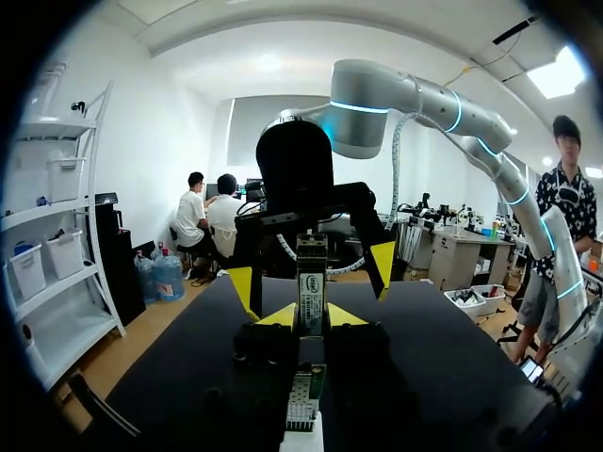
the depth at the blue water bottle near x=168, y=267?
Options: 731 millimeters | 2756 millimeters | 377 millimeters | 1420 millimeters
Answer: 1420 millimeters
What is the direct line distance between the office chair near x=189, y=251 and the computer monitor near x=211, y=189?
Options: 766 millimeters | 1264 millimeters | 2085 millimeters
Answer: 1264 millimeters
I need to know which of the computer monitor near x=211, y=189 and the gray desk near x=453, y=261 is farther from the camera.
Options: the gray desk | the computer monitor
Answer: the computer monitor
